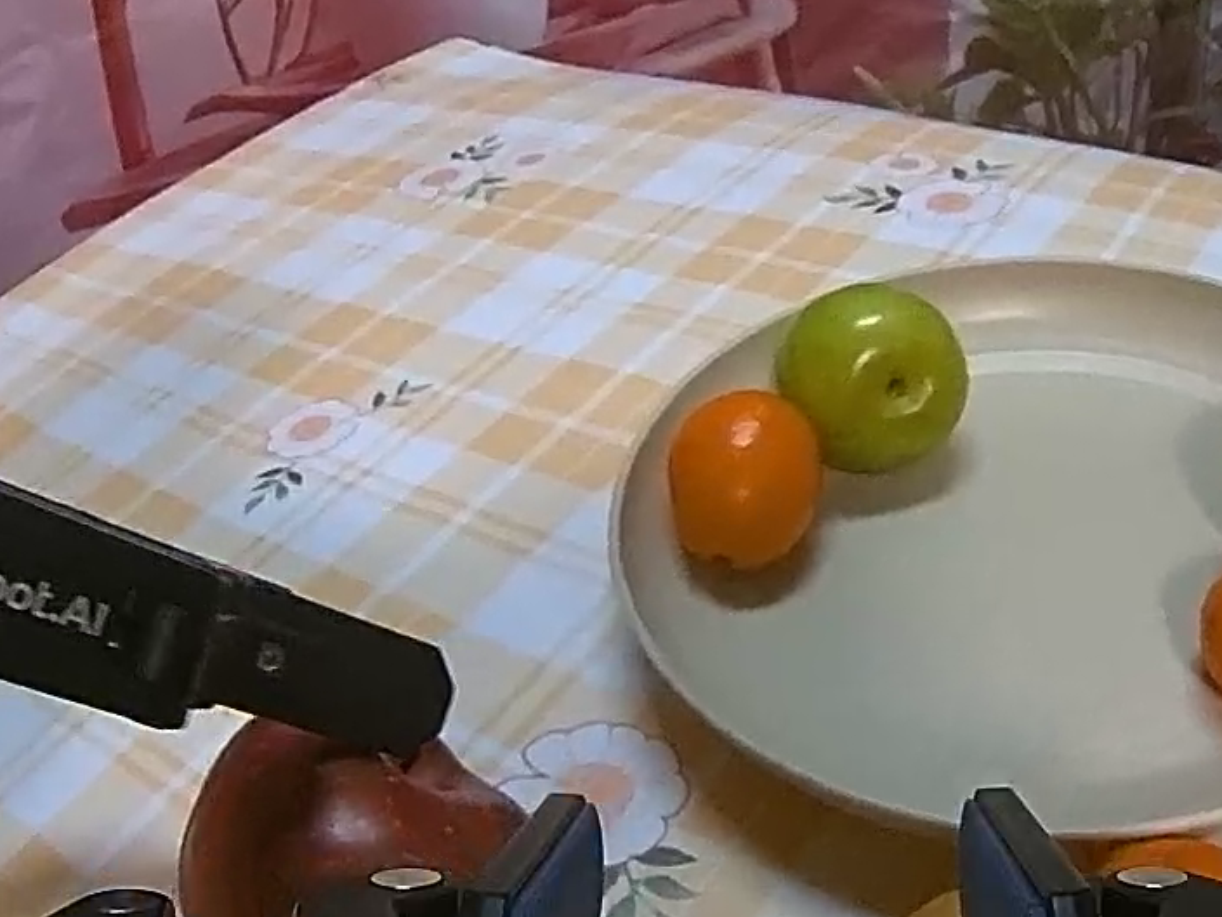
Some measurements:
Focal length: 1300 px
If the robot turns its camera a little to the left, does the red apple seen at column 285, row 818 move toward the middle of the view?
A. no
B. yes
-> B.
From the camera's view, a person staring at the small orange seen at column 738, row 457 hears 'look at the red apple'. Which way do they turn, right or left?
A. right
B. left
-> B.
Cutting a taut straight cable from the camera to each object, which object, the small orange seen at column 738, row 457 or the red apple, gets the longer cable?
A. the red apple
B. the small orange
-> B.
